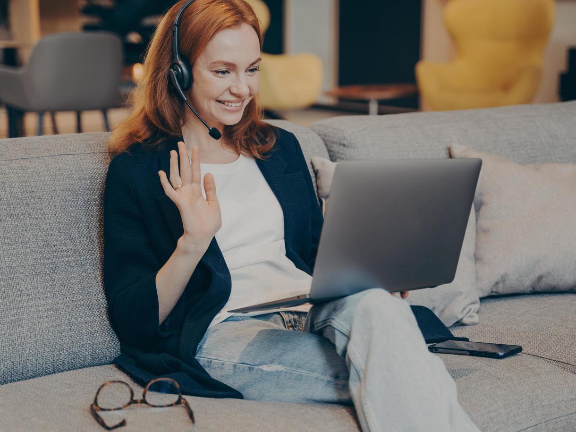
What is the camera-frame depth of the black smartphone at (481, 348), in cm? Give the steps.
Edge pixels: (429, 345), (518, 352)
True size across the view ~ 18.5 cm
Apparent size = sqrt((518 - 429)**2 + (352 - 345)**2) = 89 px
Focal length ~ 760 px
Distance = focal length * true size / apparent size = 760 * 18.5 / 89 = 158.0 cm
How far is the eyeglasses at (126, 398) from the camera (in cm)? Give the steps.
Edge pixels: (89, 410), (188, 402)
True size across the view ~ 17.5 cm
Apparent size = sqrt((188 - 89)**2 + (410 - 402)**2) = 99 px
Distance = focal length * true size / apparent size = 760 * 17.5 / 99 = 134.3 cm
